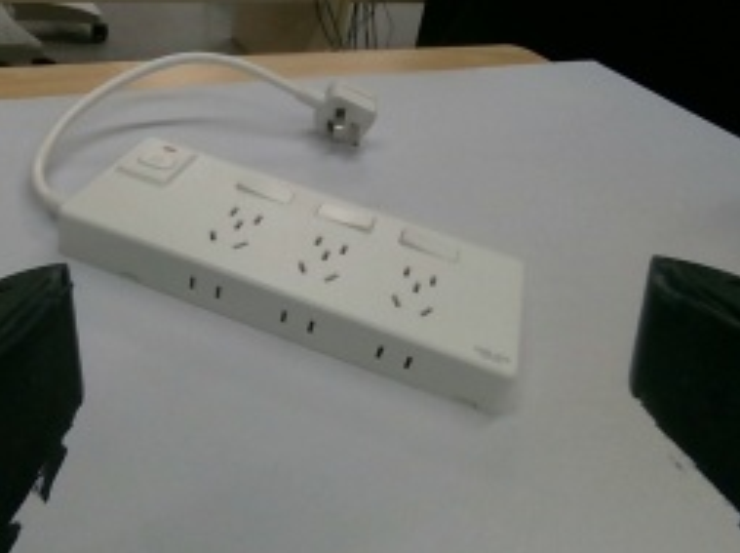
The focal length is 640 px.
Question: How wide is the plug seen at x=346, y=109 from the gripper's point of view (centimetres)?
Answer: About 3.5 centimetres.

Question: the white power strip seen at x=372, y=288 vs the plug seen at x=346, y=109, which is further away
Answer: I'd go with the plug.

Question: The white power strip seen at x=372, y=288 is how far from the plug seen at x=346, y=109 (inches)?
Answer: 6.8 inches or so.

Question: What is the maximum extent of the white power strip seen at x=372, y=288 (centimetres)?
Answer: I'd put the white power strip seen at x=372, y=288 at 21.0 centimetres.

